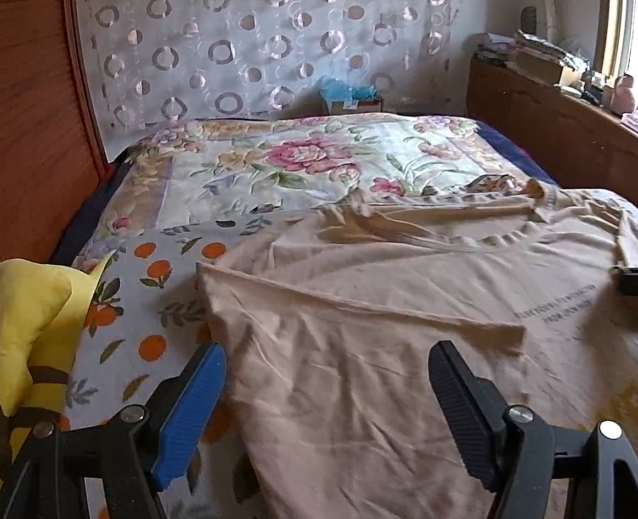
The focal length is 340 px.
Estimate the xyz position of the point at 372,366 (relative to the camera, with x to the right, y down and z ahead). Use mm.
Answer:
(29, 59, 179)

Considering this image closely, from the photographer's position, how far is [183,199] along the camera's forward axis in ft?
2.465

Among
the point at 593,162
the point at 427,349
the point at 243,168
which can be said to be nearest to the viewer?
the point at 427,349

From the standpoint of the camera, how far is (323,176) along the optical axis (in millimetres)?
849

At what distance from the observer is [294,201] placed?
2.460 ft

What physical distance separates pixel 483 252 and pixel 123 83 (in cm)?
193.1

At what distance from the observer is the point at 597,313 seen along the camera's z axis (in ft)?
0.649

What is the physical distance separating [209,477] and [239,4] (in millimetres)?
1871

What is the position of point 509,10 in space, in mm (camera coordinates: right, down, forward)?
(1201, -1599, 1475)

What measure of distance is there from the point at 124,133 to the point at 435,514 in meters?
2.071

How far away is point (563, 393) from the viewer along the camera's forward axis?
15.6cm

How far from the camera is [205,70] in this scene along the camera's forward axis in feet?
4.979

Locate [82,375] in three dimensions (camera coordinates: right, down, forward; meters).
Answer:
(-0.148, 0.072, 0.166)

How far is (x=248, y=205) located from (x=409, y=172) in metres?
0.445

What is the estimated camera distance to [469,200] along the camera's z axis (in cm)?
31.2

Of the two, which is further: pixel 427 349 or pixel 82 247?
pixel 82 247

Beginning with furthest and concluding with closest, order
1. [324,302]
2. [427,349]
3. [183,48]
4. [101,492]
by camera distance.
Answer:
[183,48] > [324,302] > [427,349] > [101,492]

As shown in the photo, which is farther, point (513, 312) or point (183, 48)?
point (183, 48)

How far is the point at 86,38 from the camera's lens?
120.4 cm

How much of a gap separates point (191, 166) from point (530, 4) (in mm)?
2203

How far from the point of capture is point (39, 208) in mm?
591

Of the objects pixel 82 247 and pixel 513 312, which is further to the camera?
pixel 82 247

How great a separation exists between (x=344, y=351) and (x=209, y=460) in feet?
0.310
